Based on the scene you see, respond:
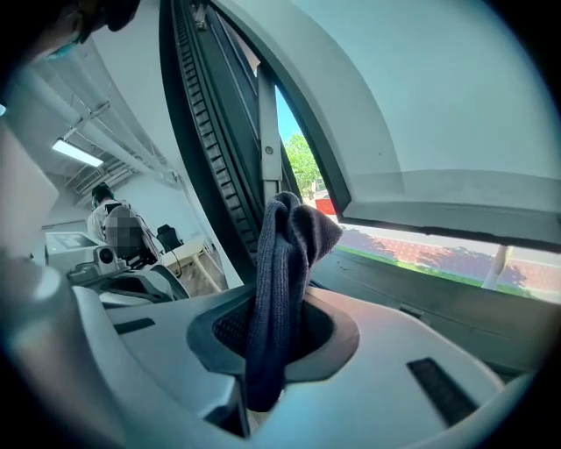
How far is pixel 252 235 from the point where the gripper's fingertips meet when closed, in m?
0.07

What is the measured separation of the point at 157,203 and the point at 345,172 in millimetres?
4456

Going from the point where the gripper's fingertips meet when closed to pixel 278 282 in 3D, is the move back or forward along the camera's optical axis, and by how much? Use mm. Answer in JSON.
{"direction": "back", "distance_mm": 34}

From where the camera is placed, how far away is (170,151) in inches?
99.57

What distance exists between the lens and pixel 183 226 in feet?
10.91

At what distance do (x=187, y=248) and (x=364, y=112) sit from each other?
1750mm

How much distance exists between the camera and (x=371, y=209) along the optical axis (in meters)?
0.18

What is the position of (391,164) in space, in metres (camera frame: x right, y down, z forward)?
(0.153, -0.077, 0.138)

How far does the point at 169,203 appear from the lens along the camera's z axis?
311.3 centimetres

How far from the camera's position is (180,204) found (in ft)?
10.67

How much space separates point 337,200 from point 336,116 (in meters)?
0.13

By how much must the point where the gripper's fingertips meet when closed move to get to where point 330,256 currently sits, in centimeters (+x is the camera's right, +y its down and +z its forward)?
(9.0, 0.2, 8.9)

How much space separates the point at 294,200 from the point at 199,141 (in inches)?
5.36

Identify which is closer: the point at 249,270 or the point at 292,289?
the point at 292,289

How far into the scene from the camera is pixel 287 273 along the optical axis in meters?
0.08

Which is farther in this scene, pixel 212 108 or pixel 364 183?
pixel 364 183

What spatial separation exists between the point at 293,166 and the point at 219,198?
0.13 metres

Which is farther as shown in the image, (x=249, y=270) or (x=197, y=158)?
(x=249, y=270)

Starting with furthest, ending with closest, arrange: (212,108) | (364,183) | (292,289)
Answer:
1. (364,183)
2. (212,108)
3. (292,289)

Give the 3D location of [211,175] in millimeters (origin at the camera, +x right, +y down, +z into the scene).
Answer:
(-78, -54, 142)

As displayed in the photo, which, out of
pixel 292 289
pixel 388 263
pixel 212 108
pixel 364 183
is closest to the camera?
pixel 292 289

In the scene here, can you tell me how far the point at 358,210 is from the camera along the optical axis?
0.20 meters

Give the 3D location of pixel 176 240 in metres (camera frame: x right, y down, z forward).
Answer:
(-2.669, 0.503, 2.964)

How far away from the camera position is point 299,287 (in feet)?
0.26

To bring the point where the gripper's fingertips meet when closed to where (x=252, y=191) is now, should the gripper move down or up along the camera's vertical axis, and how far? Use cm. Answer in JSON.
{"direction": "up", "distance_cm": 8.7}

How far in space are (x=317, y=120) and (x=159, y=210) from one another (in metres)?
4.40

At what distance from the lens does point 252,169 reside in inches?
6.30
